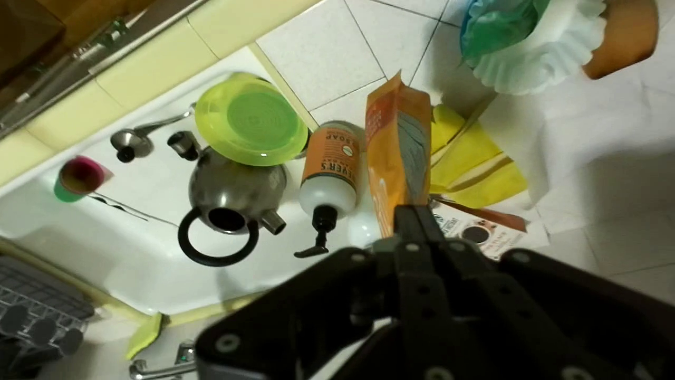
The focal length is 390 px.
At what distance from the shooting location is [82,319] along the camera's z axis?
0.94 metres

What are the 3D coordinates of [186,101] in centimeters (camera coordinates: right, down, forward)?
(-26.5, -15.5, 66.7)

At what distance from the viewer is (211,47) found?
429 mm

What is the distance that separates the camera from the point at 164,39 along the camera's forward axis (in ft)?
1.40

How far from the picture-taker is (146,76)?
461 millimetres

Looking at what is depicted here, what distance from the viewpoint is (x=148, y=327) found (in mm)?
1075

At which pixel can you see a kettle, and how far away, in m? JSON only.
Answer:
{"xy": [237, 185], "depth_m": 0.703}

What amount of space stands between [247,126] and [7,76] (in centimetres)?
115.6

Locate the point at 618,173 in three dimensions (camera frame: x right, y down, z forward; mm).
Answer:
(386, -25, 538)

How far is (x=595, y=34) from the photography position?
1.107ft

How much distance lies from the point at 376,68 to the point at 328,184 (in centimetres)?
14.5

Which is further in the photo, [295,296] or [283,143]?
[283,143]

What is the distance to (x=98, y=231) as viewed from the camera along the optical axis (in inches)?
37.02

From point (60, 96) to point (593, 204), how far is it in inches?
30.06

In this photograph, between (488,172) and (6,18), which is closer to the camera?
(488,172)

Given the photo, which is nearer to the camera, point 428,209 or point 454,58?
point 428,209

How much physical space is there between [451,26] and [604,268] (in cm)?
44.2

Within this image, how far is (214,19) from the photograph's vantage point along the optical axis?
1.334ft
